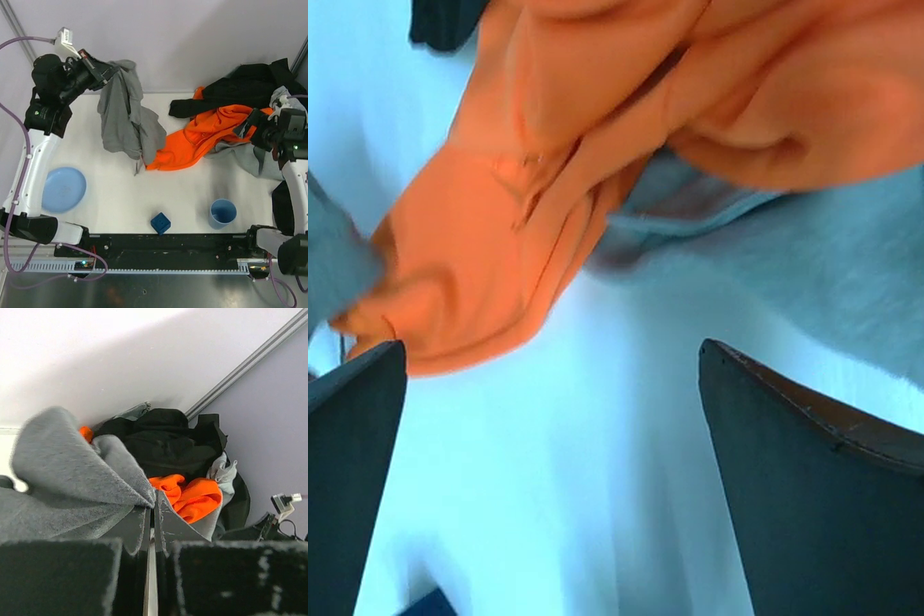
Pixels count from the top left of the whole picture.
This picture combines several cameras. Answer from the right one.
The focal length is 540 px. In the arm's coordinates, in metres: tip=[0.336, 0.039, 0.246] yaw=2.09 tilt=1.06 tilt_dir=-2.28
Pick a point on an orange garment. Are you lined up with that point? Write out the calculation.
Orange garment: at (658, 109)
Spot straight below the gripper: (739, 339)
Gap right in the picture ≈ -0.003 m
Gap up in the picture ≈ 0.107 m
Picture right, in the arm's axes = (cos(yaw), sin(yaw)) = (cos(2.09), sin(2.09)) = (-0.496, 0.868)
Picture up, in the arm's axes = (-sin(yaw), cos(yaw)) = (-0.868, -0.496)
Move = gap right × picture right + gap up × picture up = -0.003 × (-0.496, 0.868) + 0.107 × (-0.868, -0.496) = (-0.091, -0.056) m
Target = tip + move = (0.336, 0.039) + (-0.091, -0.056) = (0.245, -0.017) m
Length of the move = √((-0.091)² + (-0.056)²) = 0.107 m
Lined up (within 0.02 m)? 0.107 ≥ 0.02, so no
